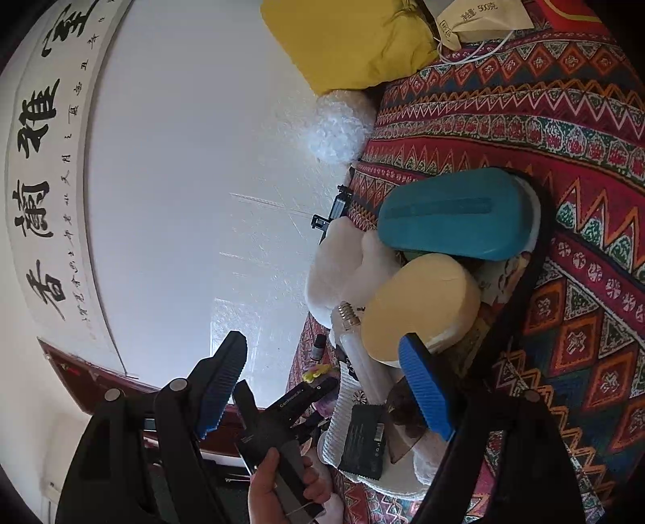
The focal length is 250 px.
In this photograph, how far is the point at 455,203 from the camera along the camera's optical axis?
0.471 feet

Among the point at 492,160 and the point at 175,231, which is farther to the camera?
the point at 175,231

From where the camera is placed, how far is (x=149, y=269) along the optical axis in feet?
2.18

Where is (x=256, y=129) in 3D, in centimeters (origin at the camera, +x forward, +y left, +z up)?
(52.4, 15.2, 33.4)

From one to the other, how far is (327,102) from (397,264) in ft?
1.26

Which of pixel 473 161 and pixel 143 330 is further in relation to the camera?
pixel 143 330

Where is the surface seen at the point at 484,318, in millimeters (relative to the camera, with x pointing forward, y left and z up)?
(137, -110, -34)

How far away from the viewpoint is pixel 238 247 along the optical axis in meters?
0.66

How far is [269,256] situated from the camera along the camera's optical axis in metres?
0.68

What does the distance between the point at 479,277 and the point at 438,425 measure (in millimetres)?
118

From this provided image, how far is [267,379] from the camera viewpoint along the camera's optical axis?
0.93 meters

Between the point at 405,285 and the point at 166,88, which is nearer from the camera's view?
the point at 405,285

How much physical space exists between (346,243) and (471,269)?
174 millimetres

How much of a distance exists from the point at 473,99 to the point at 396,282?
213mm

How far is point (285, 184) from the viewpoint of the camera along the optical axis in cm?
59.5

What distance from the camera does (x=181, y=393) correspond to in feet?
0.22

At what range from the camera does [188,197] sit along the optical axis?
0.58 metres
